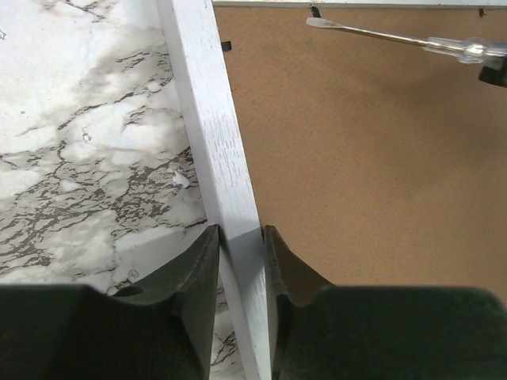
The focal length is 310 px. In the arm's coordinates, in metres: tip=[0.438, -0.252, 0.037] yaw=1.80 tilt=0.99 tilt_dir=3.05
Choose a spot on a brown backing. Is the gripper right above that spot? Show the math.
Brown backing: at (375, 138)
Spot straight below the gripper: (242, 233)
Error right in the image ≈ 0.086 m
Error up in the image ≈ 0.053 m
Image right, in the arm's axes = (cos(yaw), sin(yaw)) = (cos(1.80), sin(1.80)) = (-0.227, 0.974)
Image up, in the arm's axes = (-sin(yaw), cos(yaw)) = (-0.974, -0.227)
Move = error right · image right + error up · image up = 0.086 · (-0.227, 0.974) + 0.053 · (-0.974, -0.227) = (-0.071, 0.072) m
New position = tip + move = (0.438, -0.252) + (-0.071, 0.072) = (0.367, -0.180) m
Distance to move = √((-0.071)² + 0.072²) = 0.101 m
Lined up (within 0.02 m)? 0.101 ≥ 0.02, so no
